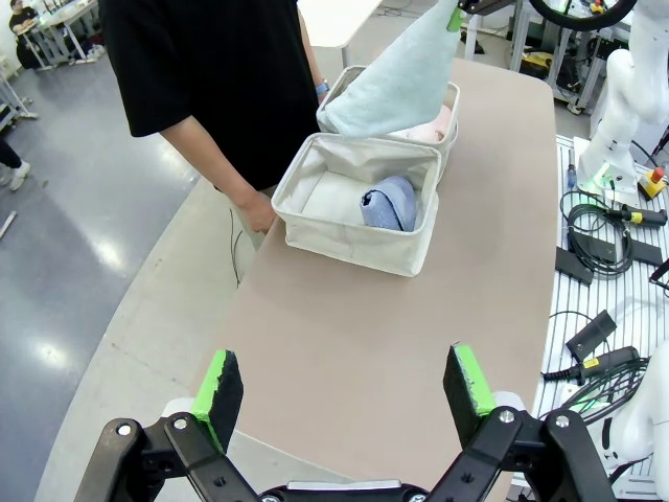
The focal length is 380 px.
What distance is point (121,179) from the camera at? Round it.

It's 87 inches away.

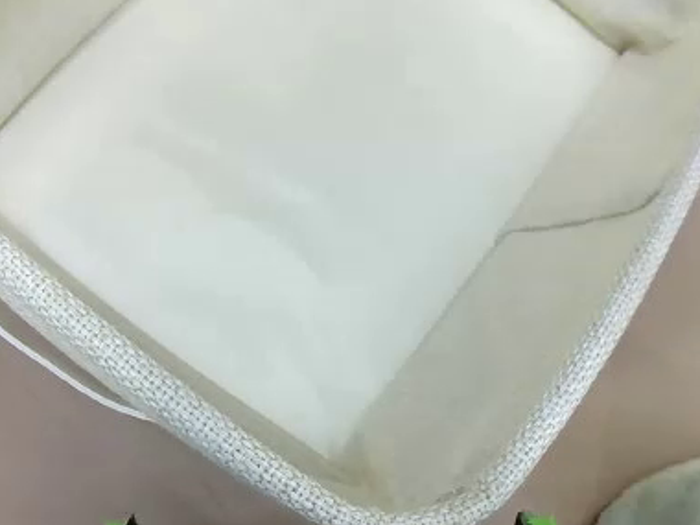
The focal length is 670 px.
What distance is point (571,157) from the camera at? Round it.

It's 11 inches away.

